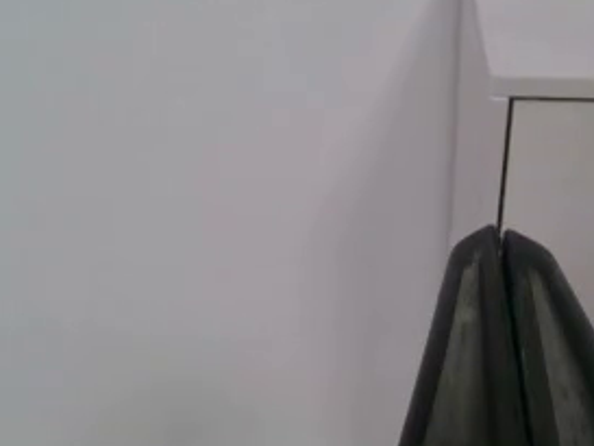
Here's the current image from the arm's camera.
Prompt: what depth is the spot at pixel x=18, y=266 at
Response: 60.0 cm

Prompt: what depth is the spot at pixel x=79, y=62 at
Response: 49.1 cm

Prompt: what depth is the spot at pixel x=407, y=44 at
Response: 44.4 cm

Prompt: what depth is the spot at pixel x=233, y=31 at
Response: 46.0 cm

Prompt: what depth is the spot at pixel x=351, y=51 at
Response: 45.3 cm

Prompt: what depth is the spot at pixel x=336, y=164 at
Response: 49.9 cm

